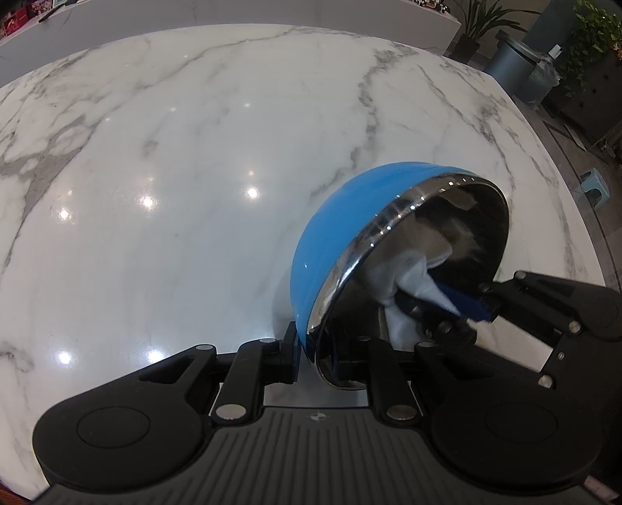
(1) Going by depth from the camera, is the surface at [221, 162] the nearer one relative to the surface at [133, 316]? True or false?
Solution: False.
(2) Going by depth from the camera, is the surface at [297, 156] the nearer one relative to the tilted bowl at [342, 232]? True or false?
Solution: False.
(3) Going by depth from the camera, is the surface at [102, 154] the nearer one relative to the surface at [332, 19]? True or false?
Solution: True.
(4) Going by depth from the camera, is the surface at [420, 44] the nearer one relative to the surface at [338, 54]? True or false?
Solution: False.
